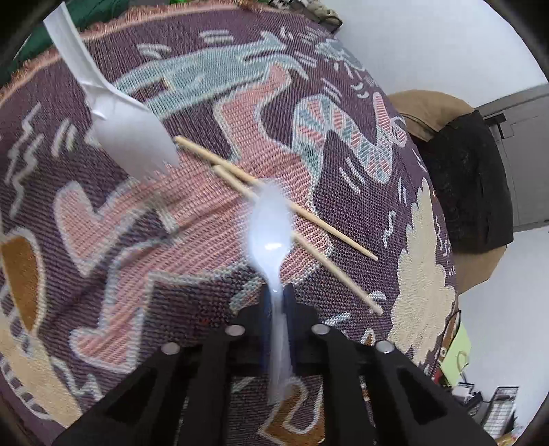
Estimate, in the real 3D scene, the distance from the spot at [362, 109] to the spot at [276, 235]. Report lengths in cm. 21.4
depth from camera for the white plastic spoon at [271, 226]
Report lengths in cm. 13.4
